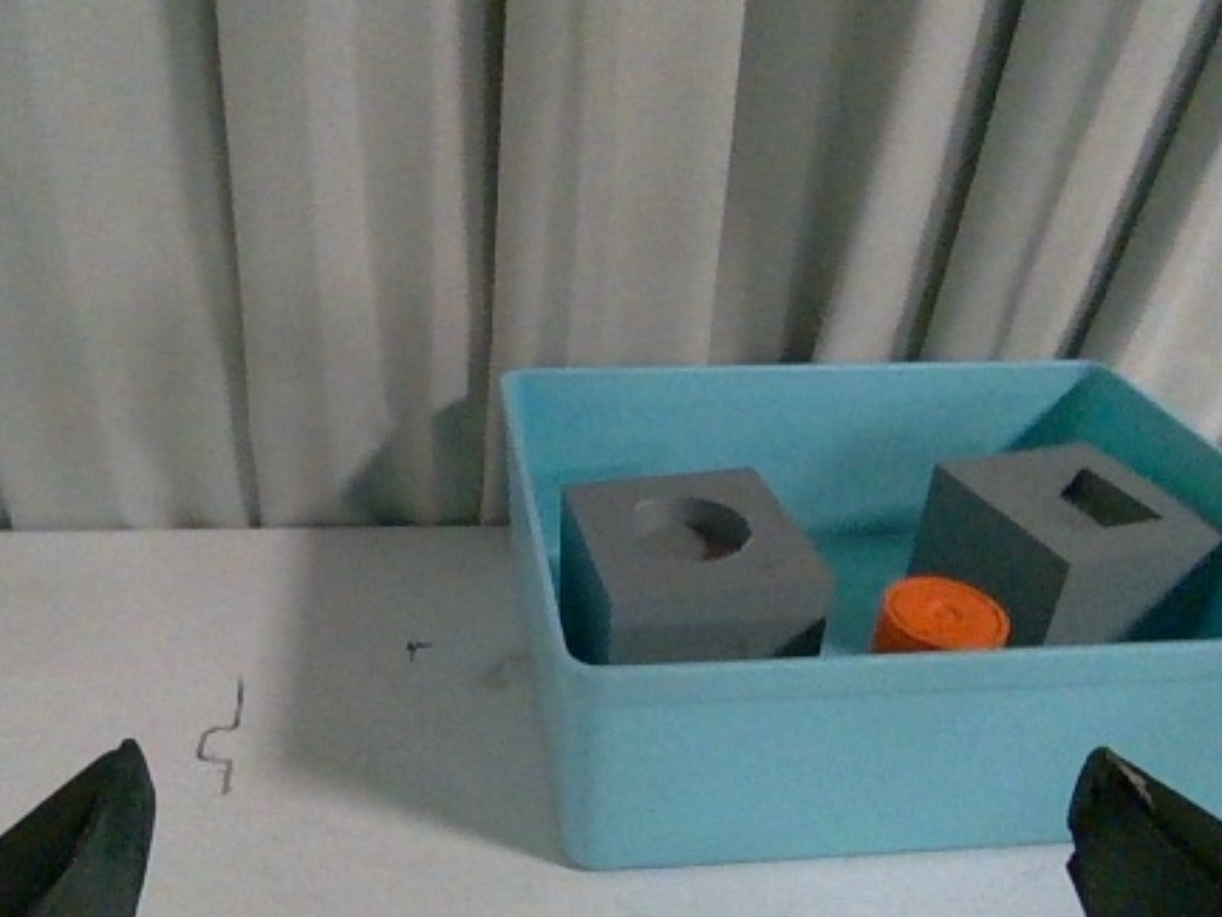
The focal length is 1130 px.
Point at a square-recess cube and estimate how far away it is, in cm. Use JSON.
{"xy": [1087, 550], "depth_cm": 45.7}
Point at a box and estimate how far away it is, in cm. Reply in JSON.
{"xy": [835, 754], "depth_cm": 39.3}
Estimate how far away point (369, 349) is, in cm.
55.9
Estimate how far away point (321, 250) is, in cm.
52.6
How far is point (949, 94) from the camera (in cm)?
51.8
